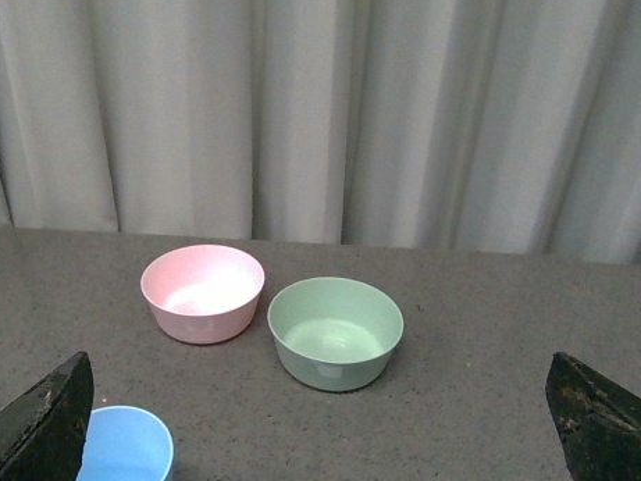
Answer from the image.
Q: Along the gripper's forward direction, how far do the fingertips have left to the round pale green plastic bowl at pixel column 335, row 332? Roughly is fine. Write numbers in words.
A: thirty-four centimetres
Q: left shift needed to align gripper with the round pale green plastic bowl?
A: no
